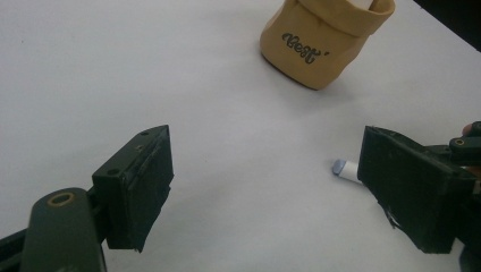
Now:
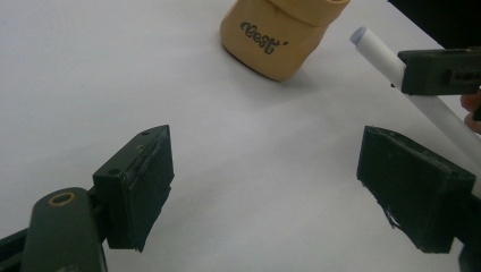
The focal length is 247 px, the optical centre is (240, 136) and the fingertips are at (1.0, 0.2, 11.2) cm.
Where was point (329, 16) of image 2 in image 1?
[371, 27]
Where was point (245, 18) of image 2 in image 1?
[287, 29]
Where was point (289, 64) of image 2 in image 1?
[328, 73]
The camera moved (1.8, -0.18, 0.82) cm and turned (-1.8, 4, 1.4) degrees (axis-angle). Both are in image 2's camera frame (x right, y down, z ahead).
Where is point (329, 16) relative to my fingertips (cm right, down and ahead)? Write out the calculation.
Same point in image 1: (371, 27)
Lens distortion: small
With the camera's turn undone = (371, 27) rotated by (1.8, -4, -1.4) degrees = (349, 19)
Shift in x = 349 - 329 = 20 px
Pixels from centre = 349 - 240 = 109 px
Depth = (focal length · move right - pixels from centre · move ahead) / shift = (247 · 1.8 - 109 · 0.82) / 20 = (444.6 - 89.38) / 20 = 355.22 / 20 = 17.8 cm
Right of the camera = (x - centre x) · depth / focal length = (329 - 240) · 17.8 / 247 = 6.4 cm
Down from the camera = (y - centre y) · depth / focal length = (16 - 136) · 17.8 / 247 = -8.6 cm
From the fingertips = (right, down, depth) - fingertips = (6.4, -8.6, 17.8) - (1.0, 0.2, 11.2) = (5.4, -8.8, 6.6) cm
Would the fingertips close on that exact spot? no
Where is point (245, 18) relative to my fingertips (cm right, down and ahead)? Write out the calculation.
Same point in image 1: (287, 29)
Lens distortion: small
With the camera's turn undone = (287, 29) rotated by (1.8, -4, -1.4) degrees = (267, 20)
Shift in x = 267 - 245 = 22 px
Pixels from centre = 267 - 240 = 27 px
Depth = (focal length · move right - pixels from centre · move ahead) / shift = (247 · 1.8 - 27 · 0.82) / 22 = (444.6 - 22.14) / 22 = 422.46 / 22 = 19.2 cm
Right of the camera = (x - centre x) · depth / focal length = (245 - 240) · 19.2 / 247 = 0.4 cm
Down from the camera = (y - centre y) · depth / focal length = (18 - 136) · 19.2 / 247 = -9.2 cm
From the fingertips = (right, down, depth) - fingertips = (0.4, -9.2, 19.2) - (1.0, 0.2, 11.2) = (-0.6, -9.4, 8.0) cm
Would the fingertips close on that exact spot? no
